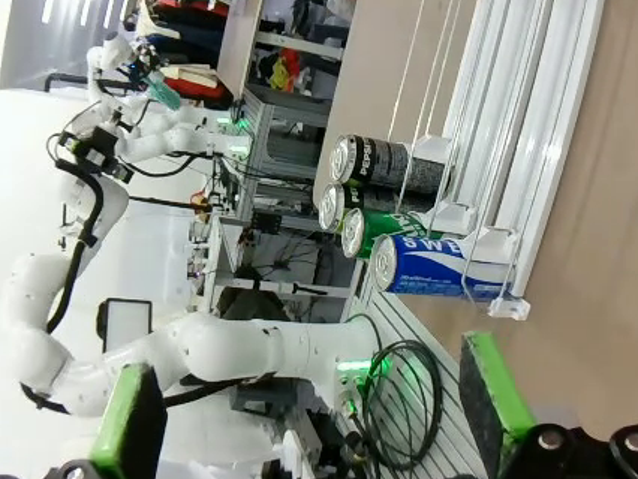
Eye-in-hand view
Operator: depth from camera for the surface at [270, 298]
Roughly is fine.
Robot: 311 cm from the camera.
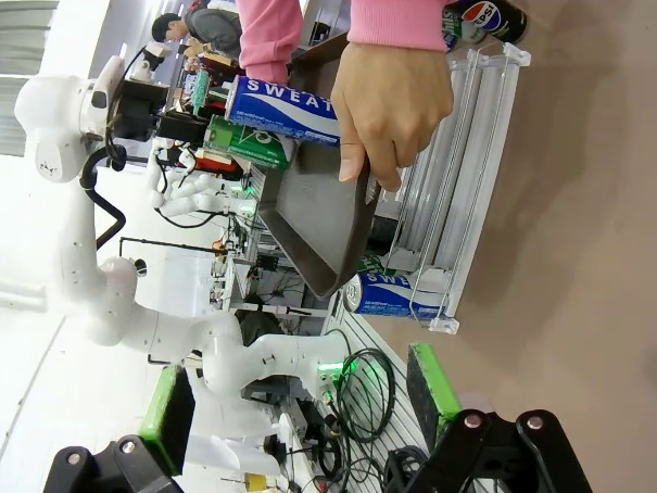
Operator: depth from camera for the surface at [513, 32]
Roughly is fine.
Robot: 42 cm from the camera.
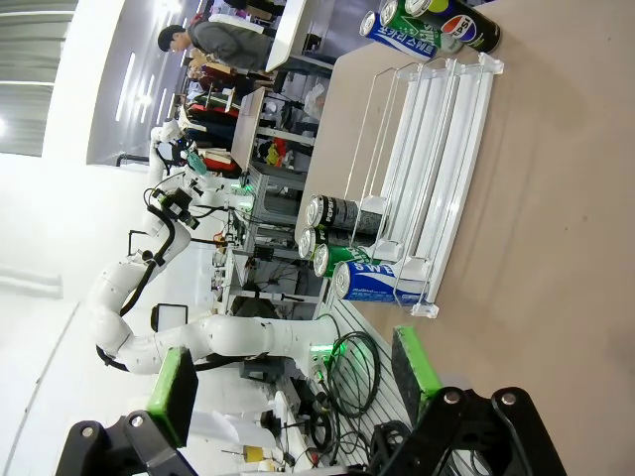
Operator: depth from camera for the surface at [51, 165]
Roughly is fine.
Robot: 324 cm from the camera.
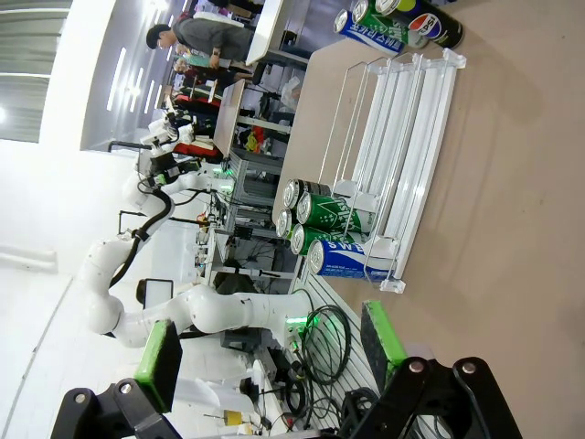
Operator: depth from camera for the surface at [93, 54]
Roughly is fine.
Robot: 310 cm from the camera.
